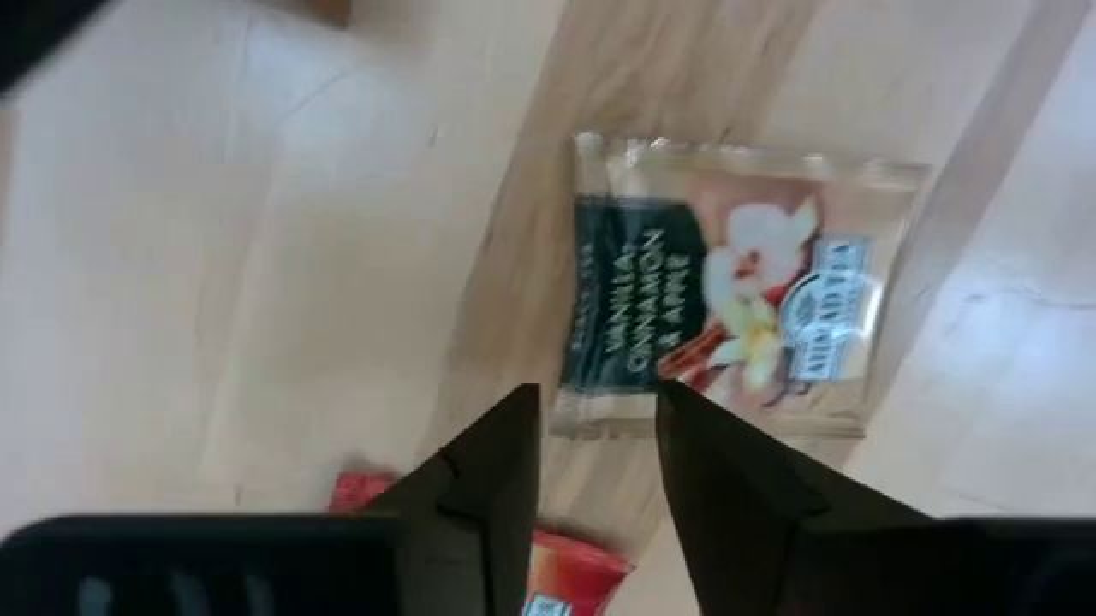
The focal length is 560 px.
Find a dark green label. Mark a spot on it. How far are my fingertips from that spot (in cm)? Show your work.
Where the fingertips would meet: pixel (603, 409), depth ≈ 11.0 cm
Dark green label: pixel (641, 313), depth ≈ 12.0 cm
Ahead = object depth - fingertip depth = 12.0 - 11.0 = 1.0 cm
Right of the fingertips ≈ 0.9 cm
Down from the fingertips ≈ -1.9 cm
Total distance = sqrt(ahead^2 + right^2 + down^2) = sqrt(1.0^2 + 0.9^2 + (-1.9)^2) = 2.3 cm
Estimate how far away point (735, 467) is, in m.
0.07
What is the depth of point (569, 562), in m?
0.14
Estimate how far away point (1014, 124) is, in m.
0.12
